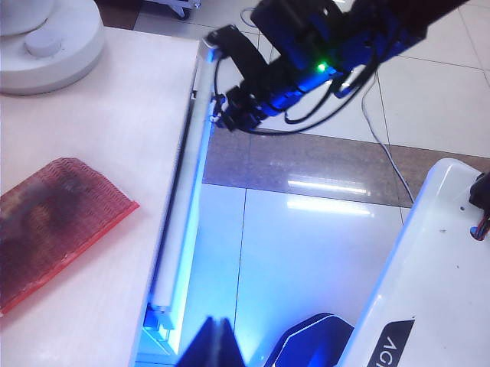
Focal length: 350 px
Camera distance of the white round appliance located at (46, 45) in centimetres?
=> 45.4 cm or so.
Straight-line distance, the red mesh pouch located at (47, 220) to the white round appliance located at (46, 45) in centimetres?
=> Best guess: 23.9 cm.
